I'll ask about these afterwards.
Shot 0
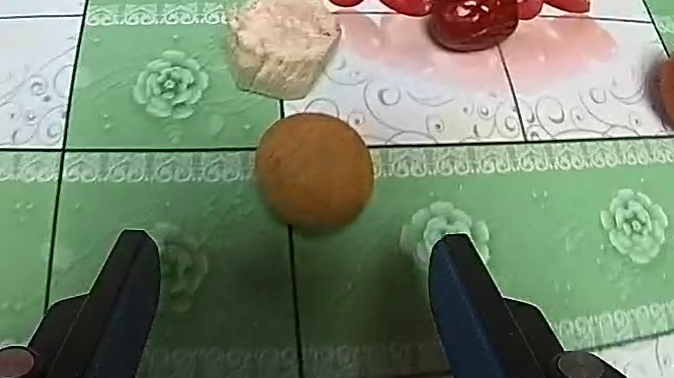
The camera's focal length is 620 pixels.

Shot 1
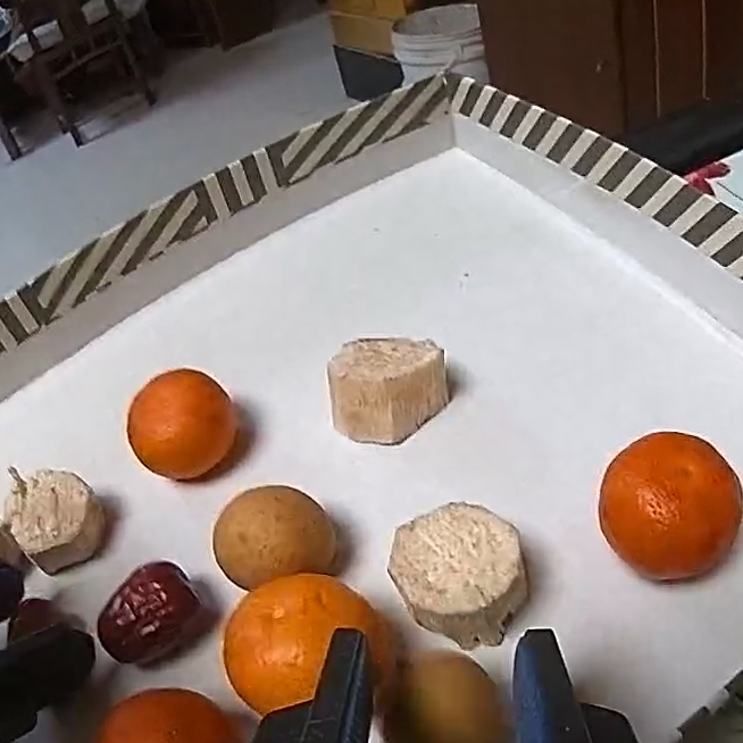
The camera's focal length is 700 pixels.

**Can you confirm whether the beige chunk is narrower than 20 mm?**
No

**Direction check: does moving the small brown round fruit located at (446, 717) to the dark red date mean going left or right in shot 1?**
left

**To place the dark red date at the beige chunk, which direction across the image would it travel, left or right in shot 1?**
right

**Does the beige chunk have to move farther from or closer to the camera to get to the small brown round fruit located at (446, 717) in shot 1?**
closer

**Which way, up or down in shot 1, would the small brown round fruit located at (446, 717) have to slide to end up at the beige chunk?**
up

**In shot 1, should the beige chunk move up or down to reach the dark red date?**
down

